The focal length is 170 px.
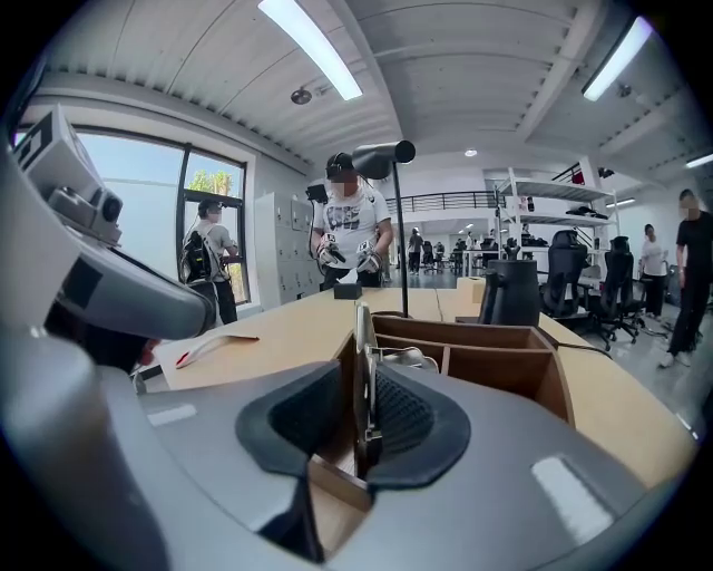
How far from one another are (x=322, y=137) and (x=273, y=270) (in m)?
5.543

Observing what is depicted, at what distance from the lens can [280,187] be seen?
6263 mm

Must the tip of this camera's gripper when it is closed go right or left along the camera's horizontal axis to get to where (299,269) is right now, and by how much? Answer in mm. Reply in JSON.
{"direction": "left", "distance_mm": 2107}

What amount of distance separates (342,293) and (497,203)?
659.0 centimetres

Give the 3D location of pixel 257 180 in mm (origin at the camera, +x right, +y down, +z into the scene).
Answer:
(-3698, -3888, 5223)

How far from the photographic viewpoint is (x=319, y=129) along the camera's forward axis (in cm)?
492.2

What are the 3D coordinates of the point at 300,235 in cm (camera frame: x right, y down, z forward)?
(-209.5, -178.1, 599.1)

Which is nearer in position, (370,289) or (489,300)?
(489,300)

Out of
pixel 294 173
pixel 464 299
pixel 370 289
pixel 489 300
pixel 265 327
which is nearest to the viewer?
pixel 489 300

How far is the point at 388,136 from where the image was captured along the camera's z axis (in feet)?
17.906

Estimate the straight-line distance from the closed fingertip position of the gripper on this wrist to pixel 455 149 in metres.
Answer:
7.971

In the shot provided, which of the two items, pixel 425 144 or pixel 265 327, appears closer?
pixel 265 327

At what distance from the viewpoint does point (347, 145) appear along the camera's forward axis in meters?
6.050

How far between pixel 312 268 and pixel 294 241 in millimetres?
1449

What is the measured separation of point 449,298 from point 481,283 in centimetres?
42.9

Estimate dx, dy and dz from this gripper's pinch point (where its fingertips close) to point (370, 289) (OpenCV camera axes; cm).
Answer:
(22.4, 3.7, 248.8)

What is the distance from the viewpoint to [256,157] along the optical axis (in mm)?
4973

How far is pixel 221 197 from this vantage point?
4.700 metres

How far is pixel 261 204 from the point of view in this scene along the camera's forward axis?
194.80 inches

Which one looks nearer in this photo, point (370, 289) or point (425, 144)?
point (370, 289)

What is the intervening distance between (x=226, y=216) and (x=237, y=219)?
42.8 centimetres

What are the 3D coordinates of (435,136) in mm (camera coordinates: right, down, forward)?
(3029, -5665, 4922)

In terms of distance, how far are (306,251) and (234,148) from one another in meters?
4.739

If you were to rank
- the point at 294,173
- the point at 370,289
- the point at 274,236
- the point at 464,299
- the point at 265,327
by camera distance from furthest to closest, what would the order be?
the point at 294,173 > the point at 274,236 > the point at 370,289 > the point at 464,299 > the point at 265,327

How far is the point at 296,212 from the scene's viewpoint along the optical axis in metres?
5.740

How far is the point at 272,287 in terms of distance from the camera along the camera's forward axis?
524.7 cm

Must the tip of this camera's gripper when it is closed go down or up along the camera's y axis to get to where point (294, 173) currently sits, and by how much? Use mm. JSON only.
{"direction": "up", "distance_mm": 5257}
